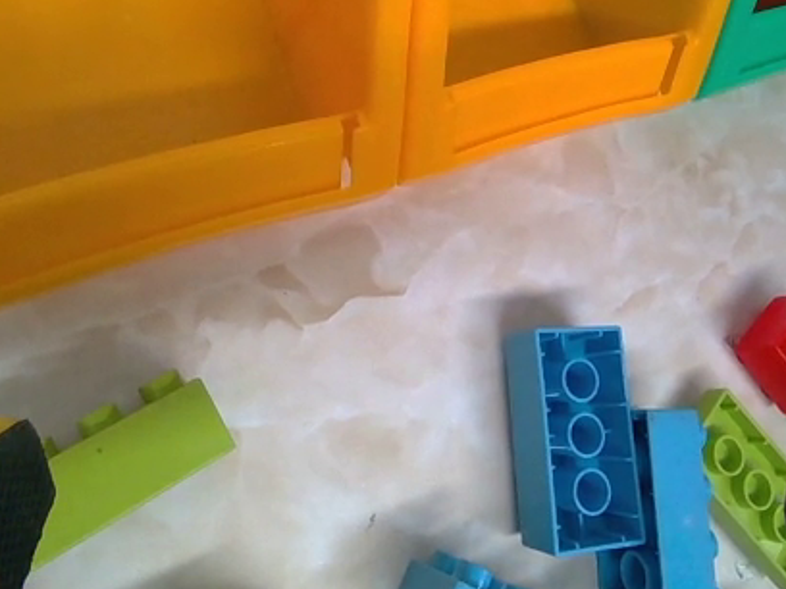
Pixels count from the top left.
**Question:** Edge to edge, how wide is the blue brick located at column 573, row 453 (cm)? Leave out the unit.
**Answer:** 3.6

